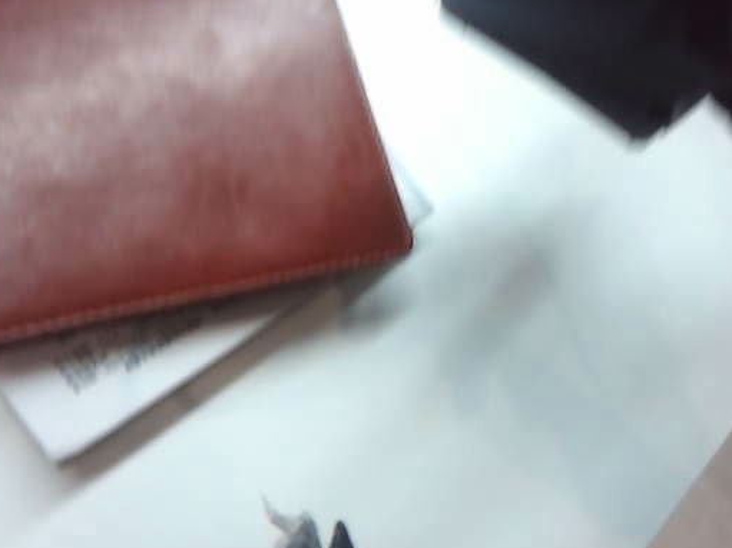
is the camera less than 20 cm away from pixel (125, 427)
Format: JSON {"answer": false}
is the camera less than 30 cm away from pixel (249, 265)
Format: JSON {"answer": true}
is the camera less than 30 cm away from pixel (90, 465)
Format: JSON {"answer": true}
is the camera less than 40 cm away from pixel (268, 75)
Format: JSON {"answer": true}
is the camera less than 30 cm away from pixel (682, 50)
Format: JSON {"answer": true}
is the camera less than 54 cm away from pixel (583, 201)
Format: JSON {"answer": true}
